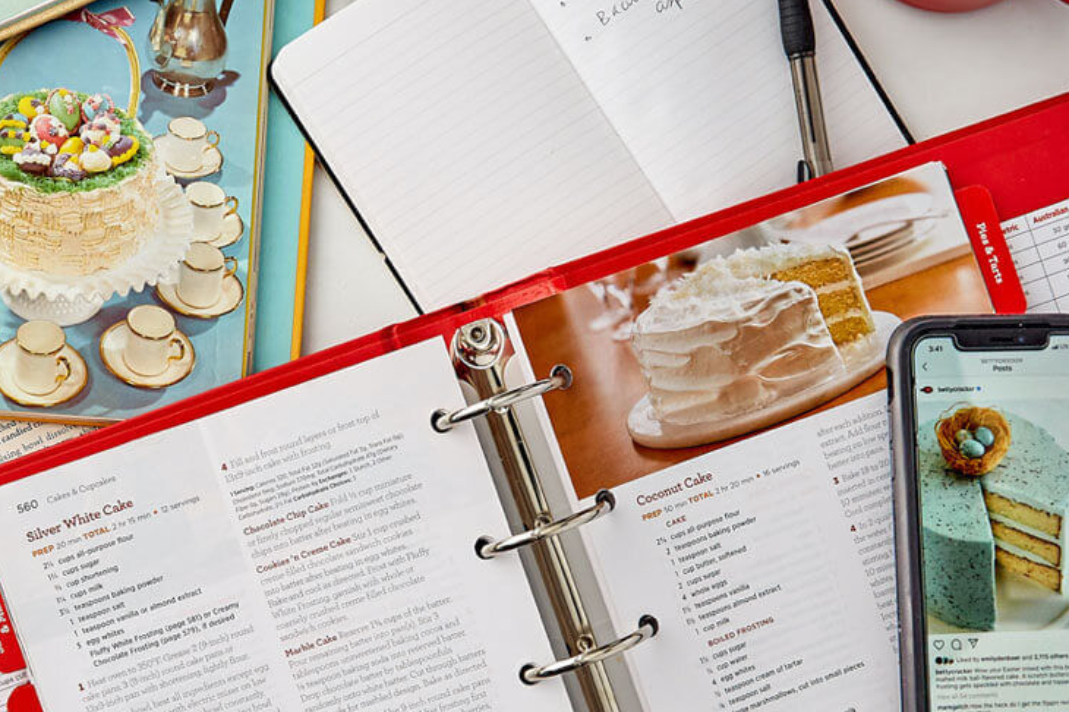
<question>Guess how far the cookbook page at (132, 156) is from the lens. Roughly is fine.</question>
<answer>Approximately 0.57 meters.</answer>
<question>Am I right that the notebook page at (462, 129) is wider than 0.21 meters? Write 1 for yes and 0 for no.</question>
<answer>0</answer>
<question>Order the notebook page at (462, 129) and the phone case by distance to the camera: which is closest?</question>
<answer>The phone case.</answer>
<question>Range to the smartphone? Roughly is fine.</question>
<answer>Approximately 0.49 meters.</answer>
